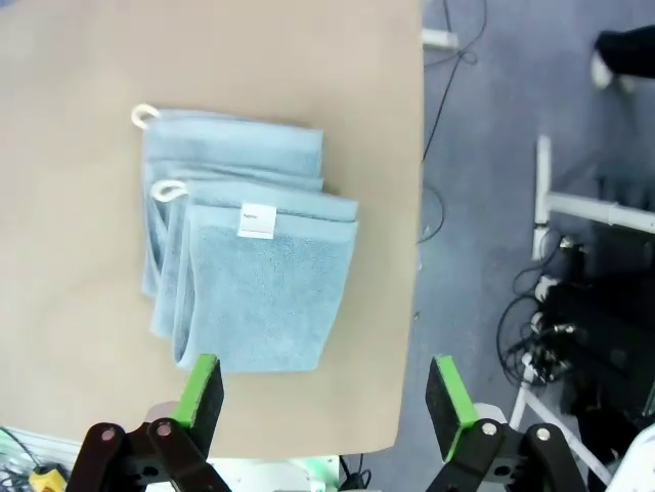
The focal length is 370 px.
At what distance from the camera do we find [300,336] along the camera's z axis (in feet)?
1.217

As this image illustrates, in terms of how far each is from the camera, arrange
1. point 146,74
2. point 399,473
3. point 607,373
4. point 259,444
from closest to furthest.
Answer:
1. point 146,74
2. point 259,444
3. point 607,373
4. point 399,473

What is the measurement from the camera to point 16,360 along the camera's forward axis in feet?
1.189

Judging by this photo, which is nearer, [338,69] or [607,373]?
[338,69]

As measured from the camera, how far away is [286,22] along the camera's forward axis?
12.71 inches

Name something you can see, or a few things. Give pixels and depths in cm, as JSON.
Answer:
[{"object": "white label", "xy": [256, 220], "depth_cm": 34.3}, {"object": "towels", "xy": [246, 256], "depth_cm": 34.8}]

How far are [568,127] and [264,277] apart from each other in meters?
1.554

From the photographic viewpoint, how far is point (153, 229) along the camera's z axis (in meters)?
0.338

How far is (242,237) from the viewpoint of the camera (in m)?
0.344

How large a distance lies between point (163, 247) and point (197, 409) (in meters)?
0.272

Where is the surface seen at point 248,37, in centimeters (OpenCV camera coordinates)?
(-8.2, -21.6, 32.2)

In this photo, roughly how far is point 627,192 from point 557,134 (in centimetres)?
57.9

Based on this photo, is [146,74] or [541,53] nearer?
[146,74]

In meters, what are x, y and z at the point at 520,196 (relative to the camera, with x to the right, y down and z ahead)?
(0.764, -0.230, 1.345)

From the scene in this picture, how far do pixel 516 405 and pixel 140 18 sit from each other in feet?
6.426

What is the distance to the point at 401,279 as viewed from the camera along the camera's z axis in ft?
1.326

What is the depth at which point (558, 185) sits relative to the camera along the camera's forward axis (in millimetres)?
1356

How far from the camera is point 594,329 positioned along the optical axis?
42.29 inches
